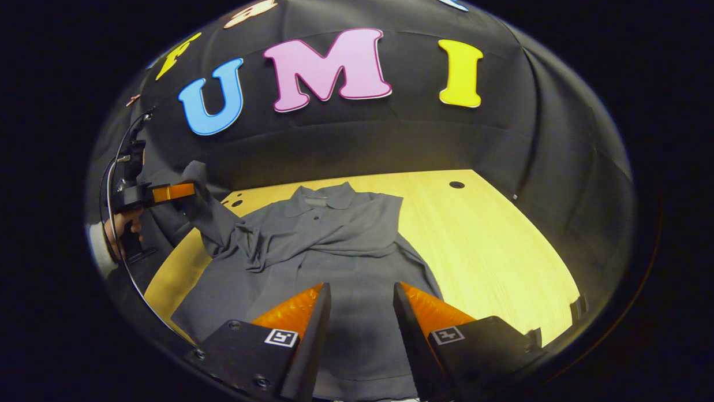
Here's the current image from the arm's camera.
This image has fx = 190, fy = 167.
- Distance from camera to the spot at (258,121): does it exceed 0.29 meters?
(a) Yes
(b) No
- (a)
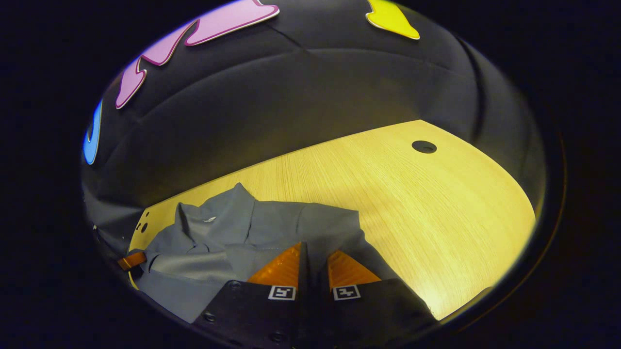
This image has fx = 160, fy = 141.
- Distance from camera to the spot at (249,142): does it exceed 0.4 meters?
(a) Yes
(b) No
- (b)
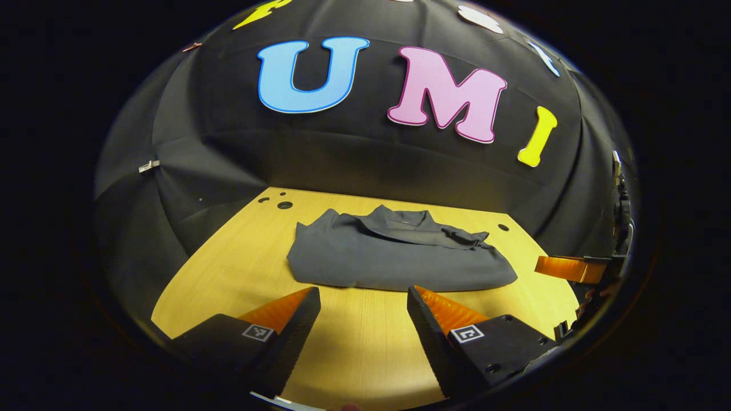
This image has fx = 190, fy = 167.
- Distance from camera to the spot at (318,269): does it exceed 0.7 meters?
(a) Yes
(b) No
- (b)
